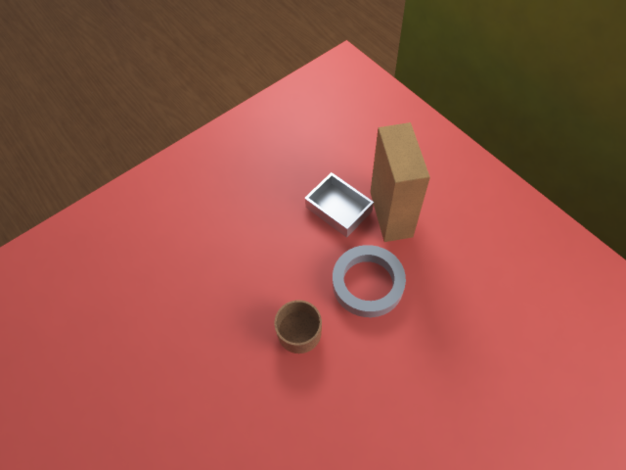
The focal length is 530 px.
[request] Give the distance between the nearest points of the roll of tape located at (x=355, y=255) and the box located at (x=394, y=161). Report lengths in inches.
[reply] 0.9 inches
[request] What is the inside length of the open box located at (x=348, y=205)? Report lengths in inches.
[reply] 3.3 inches
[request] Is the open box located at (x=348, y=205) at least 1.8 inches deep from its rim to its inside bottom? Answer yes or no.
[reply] no
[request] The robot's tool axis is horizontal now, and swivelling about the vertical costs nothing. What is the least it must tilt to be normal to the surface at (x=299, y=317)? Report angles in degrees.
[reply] 90°
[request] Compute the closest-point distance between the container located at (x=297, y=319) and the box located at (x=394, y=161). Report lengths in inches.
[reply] 6.5 inches
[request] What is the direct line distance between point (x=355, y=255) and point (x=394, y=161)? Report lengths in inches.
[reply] 6.5 inches
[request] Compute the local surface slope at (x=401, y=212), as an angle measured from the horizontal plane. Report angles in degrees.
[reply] 90°
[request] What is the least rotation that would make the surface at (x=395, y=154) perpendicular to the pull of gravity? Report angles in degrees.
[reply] 0°
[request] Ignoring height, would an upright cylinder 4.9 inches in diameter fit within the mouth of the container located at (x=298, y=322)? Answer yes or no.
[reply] no
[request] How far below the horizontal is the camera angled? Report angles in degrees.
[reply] 60°
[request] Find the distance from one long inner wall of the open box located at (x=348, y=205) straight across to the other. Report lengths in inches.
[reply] 2.4 inches
